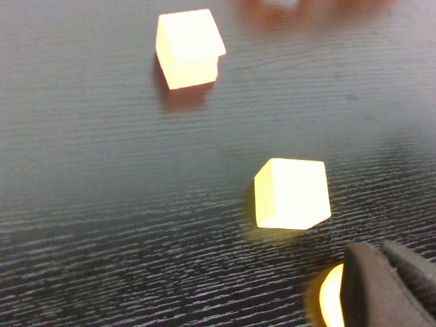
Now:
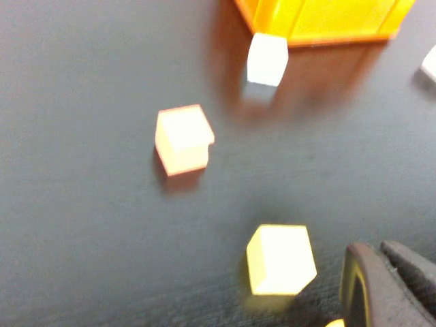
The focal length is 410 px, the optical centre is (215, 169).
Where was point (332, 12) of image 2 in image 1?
out of view
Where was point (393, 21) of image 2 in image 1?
out of view
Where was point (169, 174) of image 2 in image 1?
[171, 89]
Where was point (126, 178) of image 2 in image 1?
[121, 90]
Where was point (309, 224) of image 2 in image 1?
[327, 156]
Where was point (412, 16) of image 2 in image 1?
out of view
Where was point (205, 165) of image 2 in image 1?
[213, 80]
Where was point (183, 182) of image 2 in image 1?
[187, 98]
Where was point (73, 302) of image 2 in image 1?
[58, 228]
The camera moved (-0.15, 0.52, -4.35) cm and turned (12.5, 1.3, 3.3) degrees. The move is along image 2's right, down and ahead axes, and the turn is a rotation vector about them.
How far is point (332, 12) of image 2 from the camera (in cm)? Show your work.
Match in image 1: out of view, so can't triangulate
Estimated depth ≈ 47.8 cm
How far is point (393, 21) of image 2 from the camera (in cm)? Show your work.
Match in image 1: out of view, so can't triangulate
Estimated depth ≈ 52.8 cm
